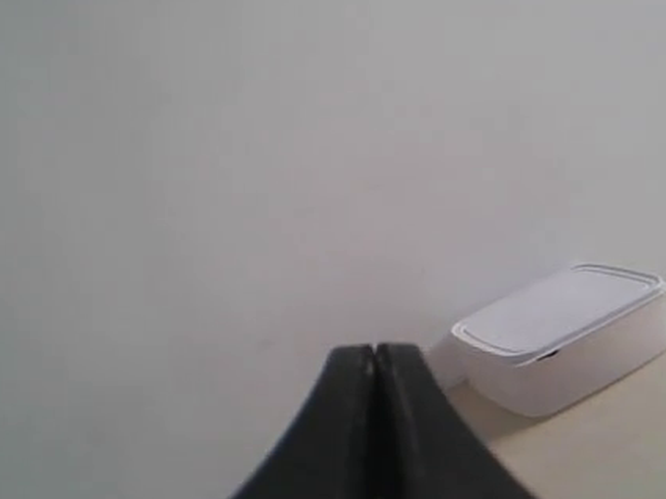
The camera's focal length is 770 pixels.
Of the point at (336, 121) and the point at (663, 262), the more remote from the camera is the point at (663, 262).
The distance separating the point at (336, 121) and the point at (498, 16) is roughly 195 millimeters.
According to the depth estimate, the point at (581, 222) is 800 millimeters from the camera.
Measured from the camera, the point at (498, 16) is 731 millimeters away.
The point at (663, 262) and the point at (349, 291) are 370 millimeters apart.
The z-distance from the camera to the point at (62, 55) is 608 millimeters.
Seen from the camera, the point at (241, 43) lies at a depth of 652 millimeters.
